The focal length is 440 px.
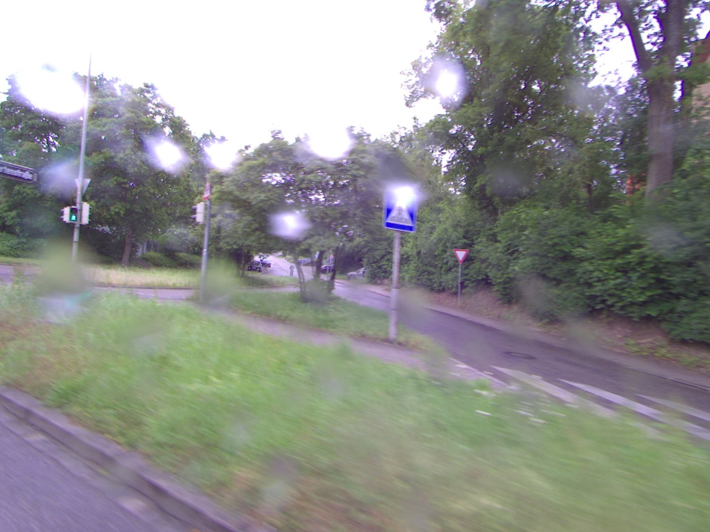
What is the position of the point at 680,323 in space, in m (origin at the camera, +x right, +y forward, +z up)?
(8.84, 11.65, -1.51)

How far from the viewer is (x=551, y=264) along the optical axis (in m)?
15.9

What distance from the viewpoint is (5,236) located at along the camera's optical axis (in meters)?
31.1

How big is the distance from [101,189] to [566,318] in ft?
99.5

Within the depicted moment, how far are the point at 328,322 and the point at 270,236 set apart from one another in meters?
3.39

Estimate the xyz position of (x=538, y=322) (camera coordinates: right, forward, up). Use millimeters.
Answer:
(7064, 16682, -2083)

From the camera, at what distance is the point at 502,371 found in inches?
321

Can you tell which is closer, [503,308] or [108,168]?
[503,308]

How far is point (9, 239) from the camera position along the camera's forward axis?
31.2 metres

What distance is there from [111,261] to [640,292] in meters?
38.8

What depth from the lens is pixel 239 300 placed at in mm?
13029

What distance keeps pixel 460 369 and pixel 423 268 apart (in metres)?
21.2

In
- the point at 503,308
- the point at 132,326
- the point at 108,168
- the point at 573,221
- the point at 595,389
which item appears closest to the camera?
the point at 132,326

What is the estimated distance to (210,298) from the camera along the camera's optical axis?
13.0 m

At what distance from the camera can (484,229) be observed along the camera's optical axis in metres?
23.0

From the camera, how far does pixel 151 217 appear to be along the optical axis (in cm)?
3380

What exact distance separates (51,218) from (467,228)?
3046cm

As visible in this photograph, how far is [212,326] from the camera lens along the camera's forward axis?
6277mm

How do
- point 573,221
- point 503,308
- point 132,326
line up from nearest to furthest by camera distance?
point 132,326, point 573,221, point 503,308

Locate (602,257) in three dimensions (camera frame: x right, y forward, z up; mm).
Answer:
(8212, 14377, 265)

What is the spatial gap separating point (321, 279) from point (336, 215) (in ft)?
10.5

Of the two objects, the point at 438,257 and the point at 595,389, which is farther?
the point at 438,257

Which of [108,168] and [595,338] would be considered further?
[108,168]
